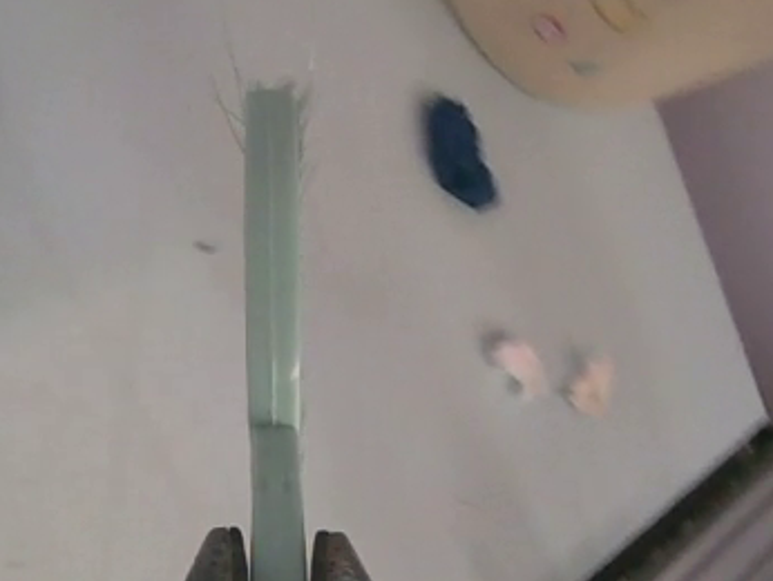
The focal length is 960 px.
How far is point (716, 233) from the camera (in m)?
0.68
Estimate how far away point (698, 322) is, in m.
0.63
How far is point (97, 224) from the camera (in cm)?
39.9
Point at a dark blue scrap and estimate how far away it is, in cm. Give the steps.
Pixel: (454, 148)
Opposite edges: (437, 100), (475, 209)
Size in the image = √((475 − 437)² + (209 − 100)²) = 115 px
Real size ≈ 6.1 cm
Distance = focal length × real size ÷ size in the image = 960 × 6.1 ÷ 115 = 50.9 cm
